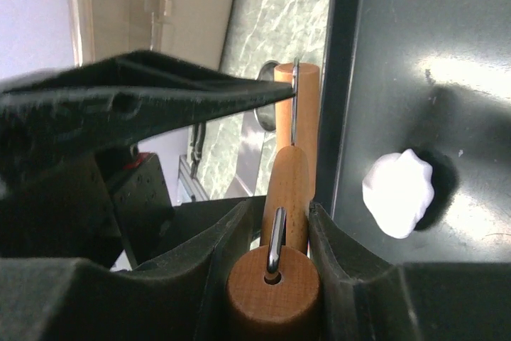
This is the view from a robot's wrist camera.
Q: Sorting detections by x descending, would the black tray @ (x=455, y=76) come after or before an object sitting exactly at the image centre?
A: before
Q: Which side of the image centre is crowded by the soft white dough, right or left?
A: right
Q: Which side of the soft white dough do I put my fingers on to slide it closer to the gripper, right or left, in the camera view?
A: right
